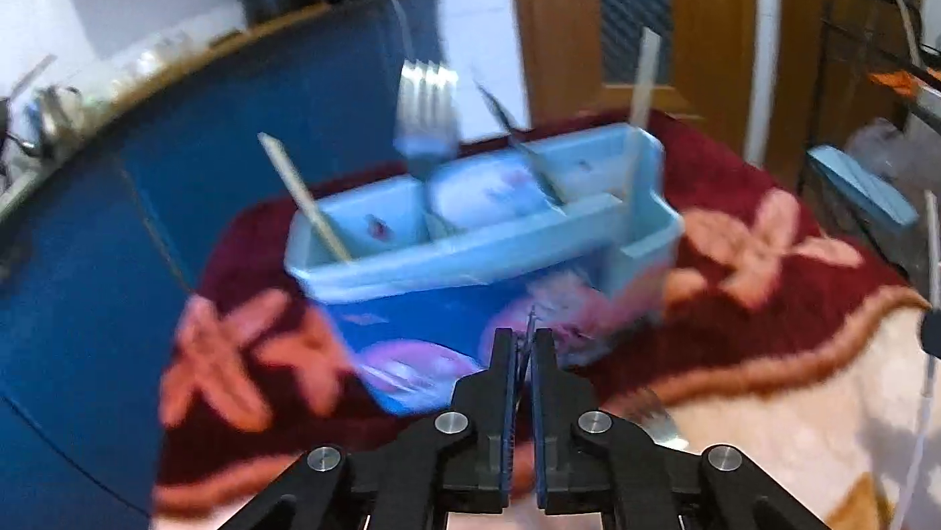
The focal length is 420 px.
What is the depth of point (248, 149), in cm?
63.6
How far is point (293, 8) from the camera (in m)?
0.88
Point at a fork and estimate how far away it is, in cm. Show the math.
Position in the image: (426, 123)
Endpoints: (397, 149), (457, 153)
Apparent size = √((457 - 397)² + (153 - 149)²) = 60 px
Real size ≈ 3.0 cm
Distance from the camera = focal length × real size / apparent size = 420 × 3.0 / 60 = 21.0 cm
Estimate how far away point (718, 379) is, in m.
0.21
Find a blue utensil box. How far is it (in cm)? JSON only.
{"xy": [415, 311], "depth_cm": 15.9}
